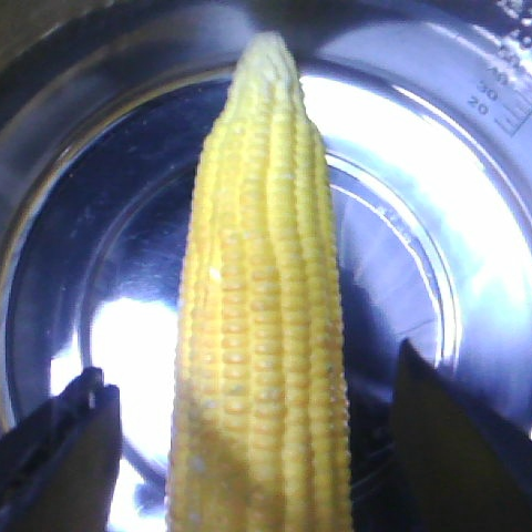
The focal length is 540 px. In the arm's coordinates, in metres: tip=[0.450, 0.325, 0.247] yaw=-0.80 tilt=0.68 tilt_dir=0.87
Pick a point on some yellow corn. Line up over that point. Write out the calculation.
Yellow corn: pixel (262, 334)
Going straight down, the gripper lands at: (262, 407)
Offset right in the image ≈ 0.000 m
Offset up in the image ≈ 0.019 m
Image right, in the arm's axes = (cos(yaw), sin(yaw)) = (cos(-0.80), sin(-0.80)) = (0.697, -0.717)
Image up, in the arm's axes = (-sin(yaw), cos(yaw)) = (0.717, 0.697)
Move = offset right × image right + offset up × image up = 0.000 × (0.697, -0.717) + 0.019 × (0.717, 0.697) = (0.014, 0.013) m
Target = tip + move = (0.450, 0.325) + (0.014, 0.013) = (0.464, 0.338) m
Distance to move = √(0.014² + 0.013²) = 0.019 m
Lined up before moving (within 0.02 m)? 0.019 < 0.02, so yes
